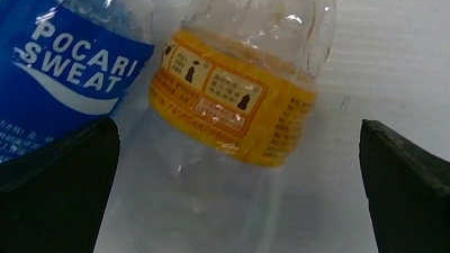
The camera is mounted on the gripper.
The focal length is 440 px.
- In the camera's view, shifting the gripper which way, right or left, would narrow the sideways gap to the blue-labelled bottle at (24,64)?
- left
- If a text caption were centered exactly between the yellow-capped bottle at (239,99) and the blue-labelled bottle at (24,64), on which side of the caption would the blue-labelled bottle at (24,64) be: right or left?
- left
